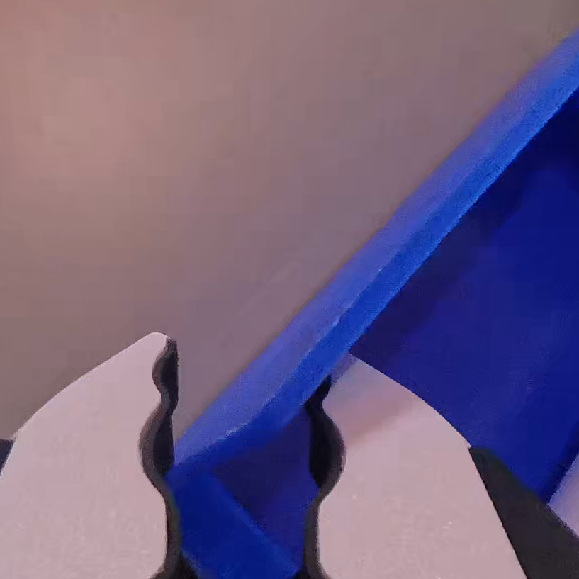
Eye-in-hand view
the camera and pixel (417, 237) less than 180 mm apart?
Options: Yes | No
Yes
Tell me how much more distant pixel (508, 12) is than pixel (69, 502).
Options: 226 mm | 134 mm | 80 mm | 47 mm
226 mm
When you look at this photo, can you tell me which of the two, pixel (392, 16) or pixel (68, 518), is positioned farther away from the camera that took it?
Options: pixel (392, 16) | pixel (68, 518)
pixel (392, 16)
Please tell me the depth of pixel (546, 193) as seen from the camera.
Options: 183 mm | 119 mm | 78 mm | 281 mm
281 mm
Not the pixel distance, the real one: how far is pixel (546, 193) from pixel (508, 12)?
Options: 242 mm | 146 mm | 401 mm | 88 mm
88 mm
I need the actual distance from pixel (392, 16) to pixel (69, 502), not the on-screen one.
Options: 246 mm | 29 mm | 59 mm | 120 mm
246 mm
